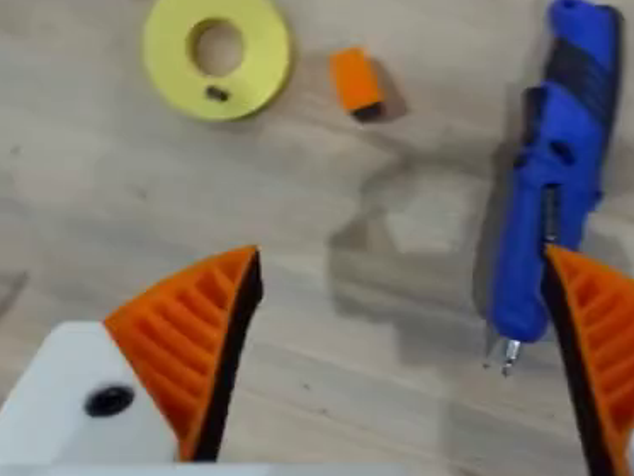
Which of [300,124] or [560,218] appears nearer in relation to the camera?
[560,218]

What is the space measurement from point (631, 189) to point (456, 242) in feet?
0.384

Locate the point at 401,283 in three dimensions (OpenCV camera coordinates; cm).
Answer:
(5.6, 3.0, 40.5)

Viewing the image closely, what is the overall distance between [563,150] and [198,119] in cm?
22.9

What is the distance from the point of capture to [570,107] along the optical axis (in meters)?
0.342

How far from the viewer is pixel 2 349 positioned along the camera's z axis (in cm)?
44.7

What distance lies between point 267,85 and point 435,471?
0.278 metres

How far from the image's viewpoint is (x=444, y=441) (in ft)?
1.365

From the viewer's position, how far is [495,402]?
1.337 feet

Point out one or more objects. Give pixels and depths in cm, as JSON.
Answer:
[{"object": "screwdriver", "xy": [556, 164], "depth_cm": 34.5}]

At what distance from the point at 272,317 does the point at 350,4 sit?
0.684ft

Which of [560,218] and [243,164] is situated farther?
[243,164]

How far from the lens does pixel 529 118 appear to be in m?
0.356

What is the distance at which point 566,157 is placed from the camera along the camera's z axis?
345 millimetres

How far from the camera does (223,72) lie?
1.316 ft

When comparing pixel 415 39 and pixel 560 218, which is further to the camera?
pixel 415 39

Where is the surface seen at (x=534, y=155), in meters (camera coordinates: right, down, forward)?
(0.126, -0.048, 0.349)

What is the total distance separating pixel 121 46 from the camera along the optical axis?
41.0 centimetres
